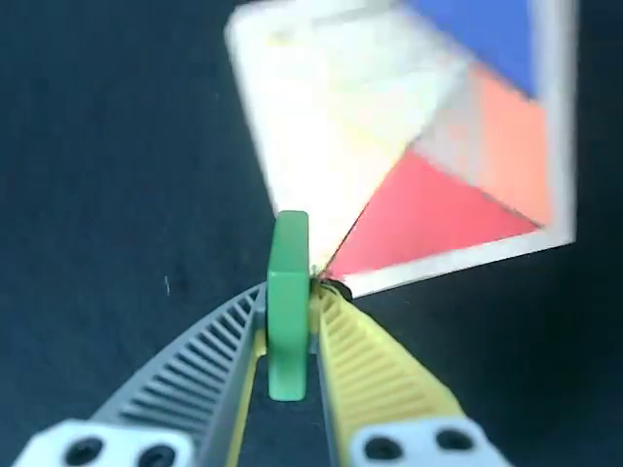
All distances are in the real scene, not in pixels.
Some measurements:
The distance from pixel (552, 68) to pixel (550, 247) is 7.6 cm.
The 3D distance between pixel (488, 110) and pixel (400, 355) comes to 11.6 cm.
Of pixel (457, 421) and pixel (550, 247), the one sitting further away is pixel (550, 247).
